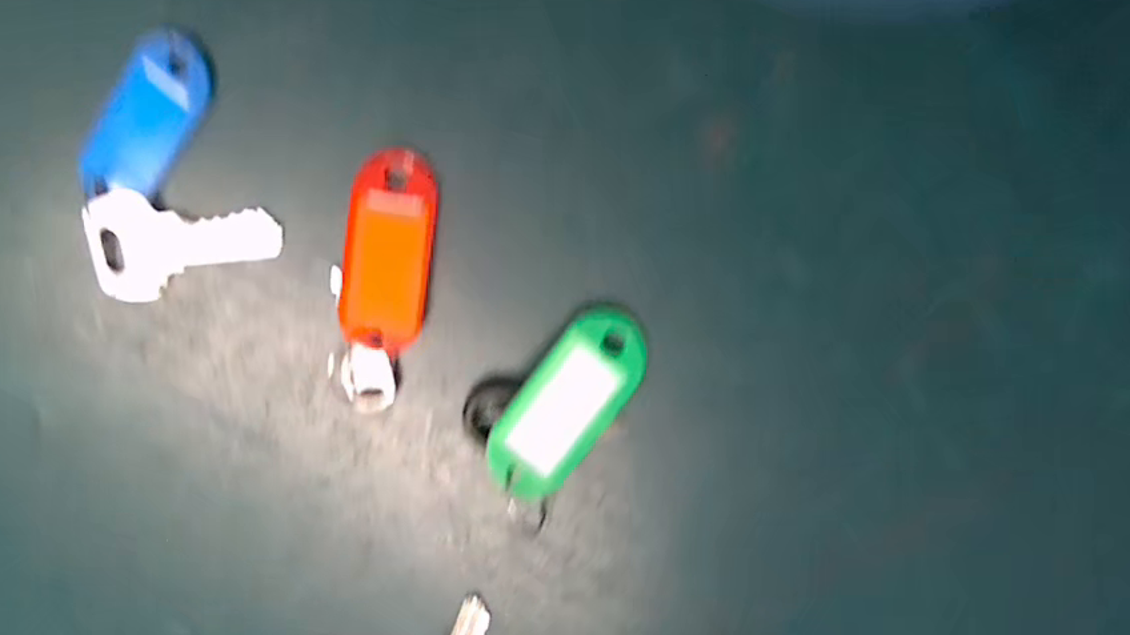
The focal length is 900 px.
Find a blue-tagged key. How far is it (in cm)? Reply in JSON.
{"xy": [159, 103], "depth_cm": 22.9}
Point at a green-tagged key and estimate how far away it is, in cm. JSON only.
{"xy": [577, 392], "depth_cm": 22.1}
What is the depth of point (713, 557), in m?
0.23
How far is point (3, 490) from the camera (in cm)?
26.3
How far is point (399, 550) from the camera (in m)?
0.24
